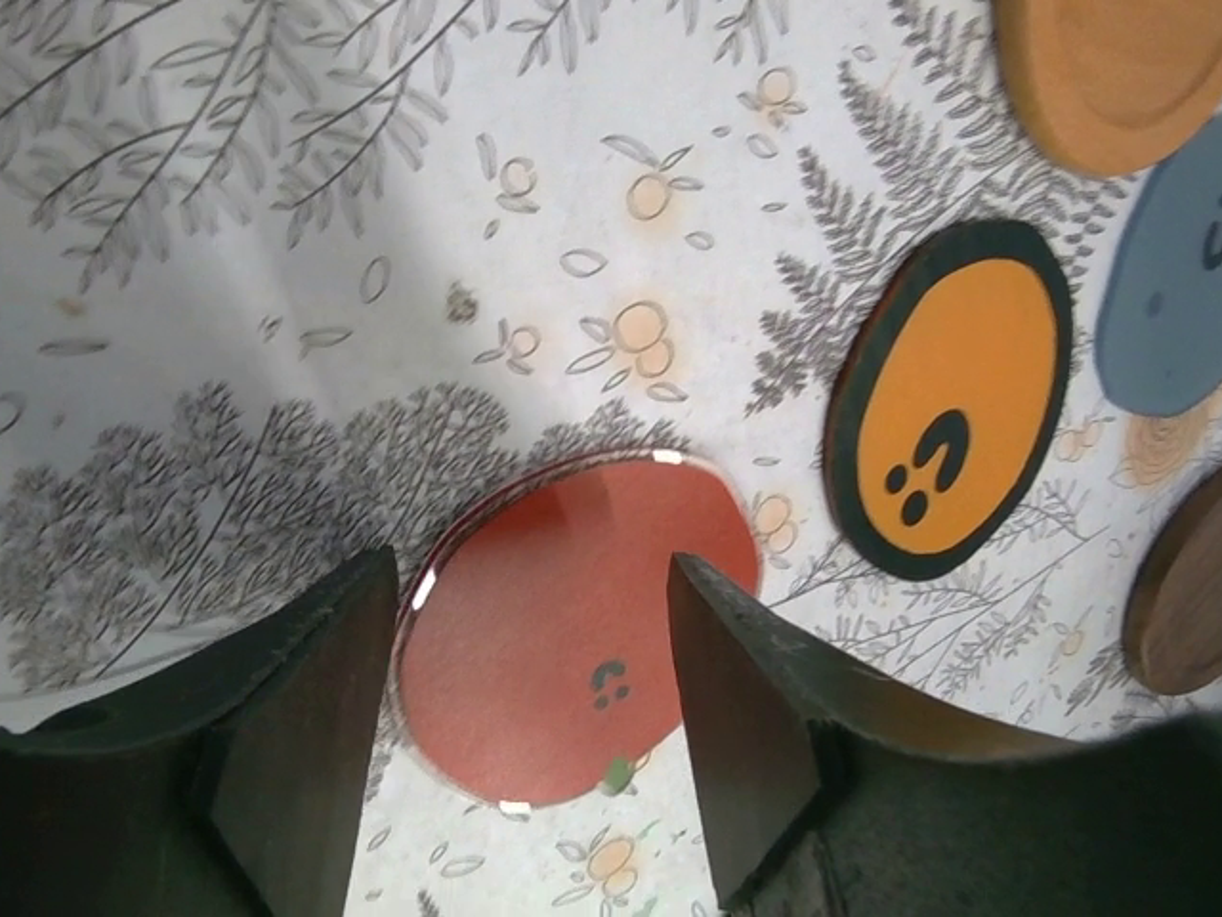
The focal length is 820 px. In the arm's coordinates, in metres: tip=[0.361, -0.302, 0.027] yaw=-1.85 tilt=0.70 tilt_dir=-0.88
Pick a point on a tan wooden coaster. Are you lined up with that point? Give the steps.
Tan wooden coaster: at (1219, 564)
Spot straight below the gripper: (499, 545)
Offset right in the image ≈ 0.265 m
Offset up in the image ≈ -0.054 m
Image right, in the arm's axes = (cos(yaw), sin(yaw)) = (cos(-1.85), sin(-1.85)) = (-0.276, -0.961)
Image up, in the arm's axes = (-sin(yaw), cos(yaw)) = (0.961, -0.276)
Move = offset right × image right + offset up × image up = 0.265 × (-0.276, -0.961) + (-0.054) × (0.961, -0.276) = (-0.125, -0.240) m
Goal = tip + move = (0.361, -0.302) + (-0.125, -0.240) = (0.236, -0.542) m
Length of the move = √((-0.125)² + (-0.240)²) = 0.271 m
Lined up (within 0.02 m)? 0.271 ≥ 0.02, so no
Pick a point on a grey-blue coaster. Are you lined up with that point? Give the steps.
Grey-blue coaster: at (1213, 234)
Spot straight below the gripper: (499, 545)
Offset right in the image ≈ 0.214 m
Offset up in the image ≈ 0.056 m
Image right, in the arm's axes = (cos(yaw), sin(yaw)) = (cos(-1.85), sin(-1.85)) = (-0.276, -0.961)
Image up, in the arm's axes = (-sin(yaw), cos(yaw)) = (0.961, -0.276)
Move = offset right × image right + offset up × image up = 0.214 × (-0.276, -0.961) + 0.056 × (0.961, -0.276) = (-0.005, -0.221) m
Goal = tip + move = (0.361, -0.302) + (-0.005, -0.221) = (0.356, -0.523) m
Length of the move = √((-0.005)² + (-0.221)²) = 0.221 m
Lined up (within 0.02 m)? 0.221 ≥ 0.02, so no
